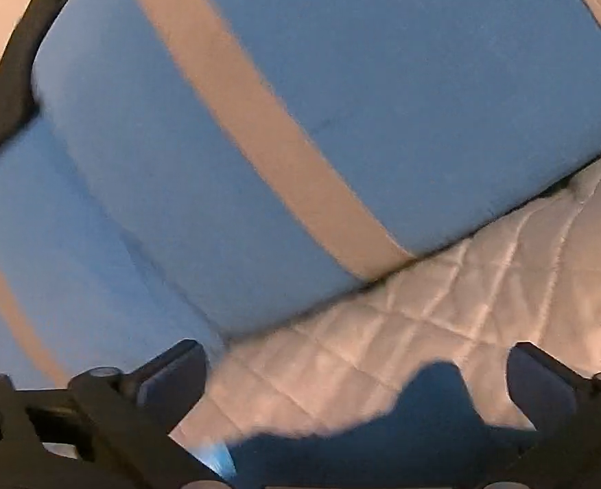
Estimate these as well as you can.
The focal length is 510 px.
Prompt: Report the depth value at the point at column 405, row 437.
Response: The point at column 405, row 437 is at a depth of 25.0 cm.

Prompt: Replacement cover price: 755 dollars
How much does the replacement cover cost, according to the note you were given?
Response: 755 dollars

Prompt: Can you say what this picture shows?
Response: It shows blue cushion-like shapes with tan stripes resting on a pale quilted surface, with my dark gripper jaws and a dark blue shape at the bottom.

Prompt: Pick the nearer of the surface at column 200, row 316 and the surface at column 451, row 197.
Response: Between the surface at column 200, row 316 and the surface at column 451, row 197, the one that comes first in depth is the surface at column 451, row 197.

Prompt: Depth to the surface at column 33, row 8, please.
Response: Seen from the camera, the surface at column 33, row 8 lies at a depth of 40.6 cm.

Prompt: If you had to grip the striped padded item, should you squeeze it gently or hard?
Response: Gently

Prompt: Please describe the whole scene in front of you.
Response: Two soft-looking blue surfaces with tan stripes fill the upper and left parts of my view, above a light quilted fabric. My two dark gripper fingers reach in from the lower corners, and a dark blue shape lies between them at the bottom edge.

